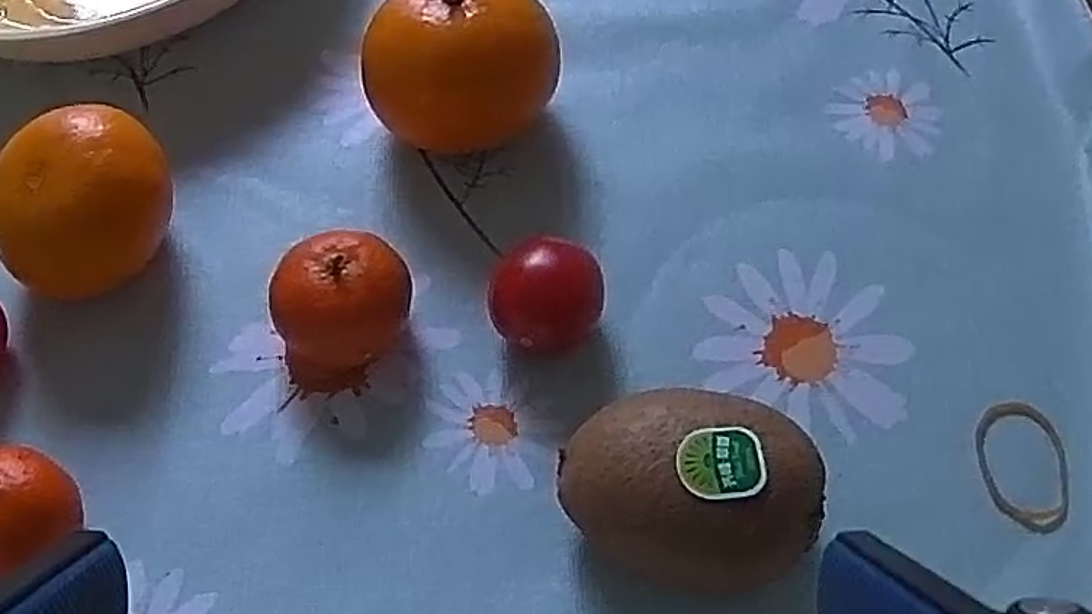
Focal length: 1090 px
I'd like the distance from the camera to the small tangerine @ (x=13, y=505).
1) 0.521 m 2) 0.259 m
2) 0.259 m
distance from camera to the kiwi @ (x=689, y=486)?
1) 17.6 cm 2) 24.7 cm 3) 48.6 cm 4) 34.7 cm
2) 24.7 cm
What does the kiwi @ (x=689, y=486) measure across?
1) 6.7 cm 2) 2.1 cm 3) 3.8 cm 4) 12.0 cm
1) 6.7 cm
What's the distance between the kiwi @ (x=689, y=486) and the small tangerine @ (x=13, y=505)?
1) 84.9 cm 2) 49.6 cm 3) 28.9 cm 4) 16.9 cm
4) 16.9 cm
